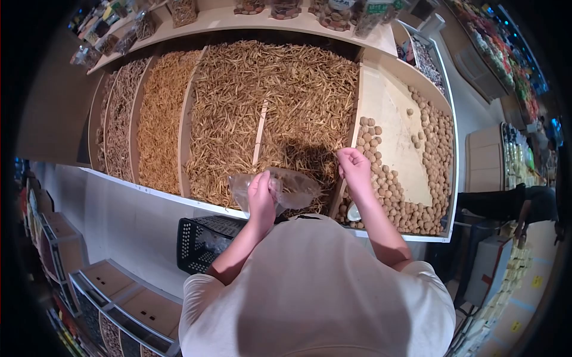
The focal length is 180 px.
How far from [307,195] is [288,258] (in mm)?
234

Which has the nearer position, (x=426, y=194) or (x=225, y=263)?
(x=225, y=263)

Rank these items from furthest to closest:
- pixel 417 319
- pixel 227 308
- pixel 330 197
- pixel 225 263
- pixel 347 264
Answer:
pixel 330 197, pixel 225 263, pixel 347 264, pixel 227 308, pixel 417 319

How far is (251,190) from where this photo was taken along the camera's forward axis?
414 millimetres

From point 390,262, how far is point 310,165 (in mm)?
397

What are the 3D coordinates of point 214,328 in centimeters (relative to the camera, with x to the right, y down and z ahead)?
(-10.8, 19.6, 17.8)

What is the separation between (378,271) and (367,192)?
0.20 m

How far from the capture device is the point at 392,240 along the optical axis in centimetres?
39.5

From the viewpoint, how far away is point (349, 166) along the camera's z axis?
0.42 m

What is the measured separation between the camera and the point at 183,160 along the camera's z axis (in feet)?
1.95

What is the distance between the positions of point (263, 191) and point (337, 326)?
0.30 metres

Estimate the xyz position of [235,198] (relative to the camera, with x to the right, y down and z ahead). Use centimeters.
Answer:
(-20.2, 4.0, 62.6)

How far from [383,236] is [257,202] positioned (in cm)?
32.1

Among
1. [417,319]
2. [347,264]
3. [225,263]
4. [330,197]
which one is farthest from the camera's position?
[330,197]

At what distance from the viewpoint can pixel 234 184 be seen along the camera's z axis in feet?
1.96

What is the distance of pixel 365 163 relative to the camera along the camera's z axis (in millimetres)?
425

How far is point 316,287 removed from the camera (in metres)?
0.24

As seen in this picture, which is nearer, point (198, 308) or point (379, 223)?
point (198, 308)

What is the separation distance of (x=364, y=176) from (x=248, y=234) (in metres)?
0.30

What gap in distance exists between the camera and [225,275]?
0.37m

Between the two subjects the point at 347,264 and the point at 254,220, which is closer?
the point at 347,264

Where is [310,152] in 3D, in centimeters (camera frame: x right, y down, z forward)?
(5.7, -11.2, 58.8)

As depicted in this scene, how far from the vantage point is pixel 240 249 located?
40.1 cm
